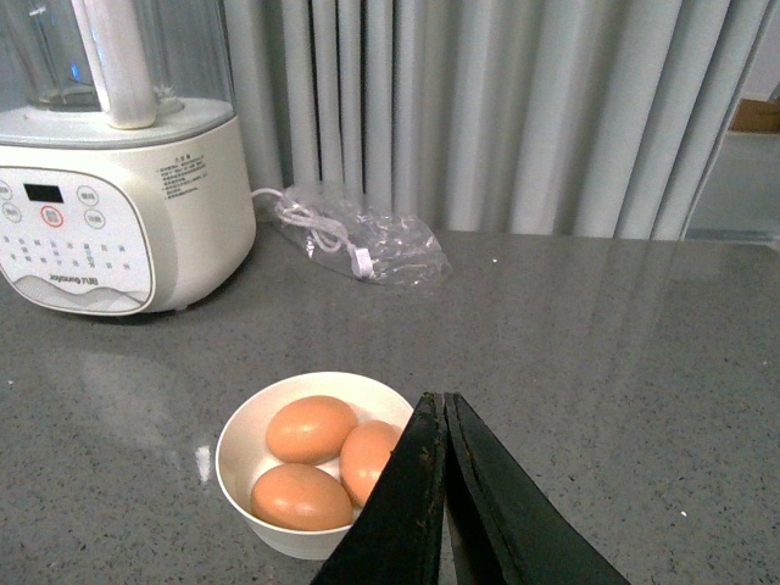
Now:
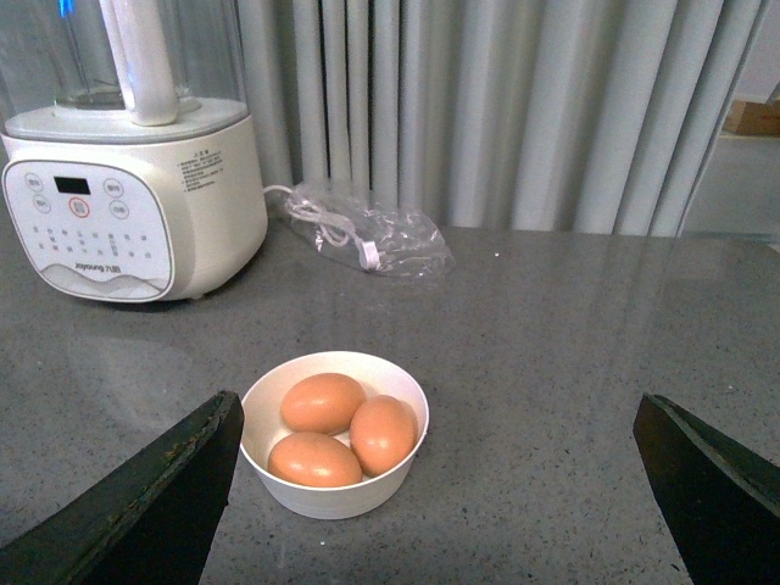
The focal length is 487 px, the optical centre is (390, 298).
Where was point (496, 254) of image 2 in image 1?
[494, 260]
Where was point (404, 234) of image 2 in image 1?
[398, 240]
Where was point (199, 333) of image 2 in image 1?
[182, 347]
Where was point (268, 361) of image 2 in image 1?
[255, 378]
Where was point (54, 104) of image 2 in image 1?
[26, 105]
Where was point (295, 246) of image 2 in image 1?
[286, 252]
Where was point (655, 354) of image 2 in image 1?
[661, 368]
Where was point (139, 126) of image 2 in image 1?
[116, 129]
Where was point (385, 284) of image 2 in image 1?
[379, 293]
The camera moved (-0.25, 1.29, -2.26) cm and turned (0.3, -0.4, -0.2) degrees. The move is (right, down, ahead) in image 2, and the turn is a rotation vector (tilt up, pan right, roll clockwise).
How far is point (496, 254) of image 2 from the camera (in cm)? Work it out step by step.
Same point in image 1: (494, 260)
Lens distortion: small
Corrected for the turn = (494, 260) rotated by (-0.3, 0.4, 0.2) degrees = (498, 263)
Shift in y = 263 - 254 = 9 px, too small to triangulate
Depth ≈ 61.5 cm
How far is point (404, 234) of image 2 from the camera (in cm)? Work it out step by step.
Same point in image 1: (398, 240)
Lens distortion: small
Corrected for the turn = (398, 240) rotated by (-0.3, 0.4, 0.2) degrees = (402, 243)
Shift in y = 243 - 234 = 9 px, too small to triangulate
Depth ≈ 56.2 cm
